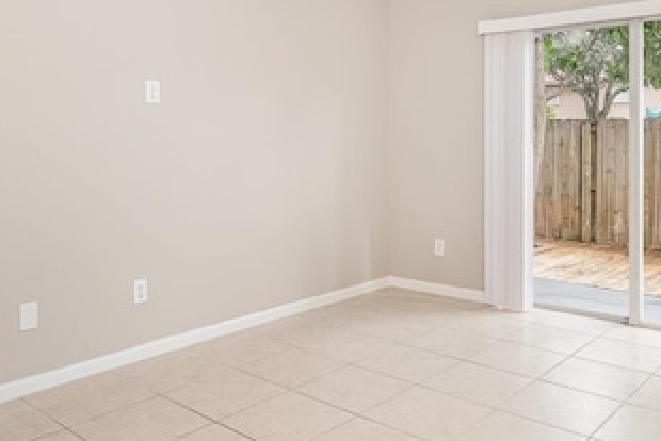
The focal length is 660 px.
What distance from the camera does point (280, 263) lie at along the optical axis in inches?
173

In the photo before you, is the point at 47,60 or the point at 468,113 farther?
the point at 468,113

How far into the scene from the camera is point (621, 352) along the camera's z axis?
366 cm

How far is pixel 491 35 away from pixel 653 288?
1.98 metres

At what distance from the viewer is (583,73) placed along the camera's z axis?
4.26 m

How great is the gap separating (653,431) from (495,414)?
636 mm

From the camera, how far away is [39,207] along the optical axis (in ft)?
10.5

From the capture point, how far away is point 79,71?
3.26 metres

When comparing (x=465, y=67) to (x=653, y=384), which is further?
(x=465, y=67)

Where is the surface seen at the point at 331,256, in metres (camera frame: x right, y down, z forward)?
(0.02, 0.24, 4.77)

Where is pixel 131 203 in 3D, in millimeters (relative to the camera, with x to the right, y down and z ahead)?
(-1024, -105, 3545)

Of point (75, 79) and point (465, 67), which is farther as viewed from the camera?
point (465, 67)

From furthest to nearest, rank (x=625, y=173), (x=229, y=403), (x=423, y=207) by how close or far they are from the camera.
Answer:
1. (x=423, y=207)
2. (x=625, y=173)
3. (x=229, y=403)

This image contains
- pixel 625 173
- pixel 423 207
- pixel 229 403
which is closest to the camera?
pixel 229 403

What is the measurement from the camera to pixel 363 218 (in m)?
4.99

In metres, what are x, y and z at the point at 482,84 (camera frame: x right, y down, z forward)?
(1.09, -0.98, 4.56)

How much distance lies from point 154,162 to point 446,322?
80.8 inches

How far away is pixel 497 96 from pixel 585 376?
77.4 inches

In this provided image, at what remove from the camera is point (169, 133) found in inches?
144

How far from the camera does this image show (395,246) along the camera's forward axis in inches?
204

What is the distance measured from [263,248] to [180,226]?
2.15 feet

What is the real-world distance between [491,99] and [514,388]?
2079mm

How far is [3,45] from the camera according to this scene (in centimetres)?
299
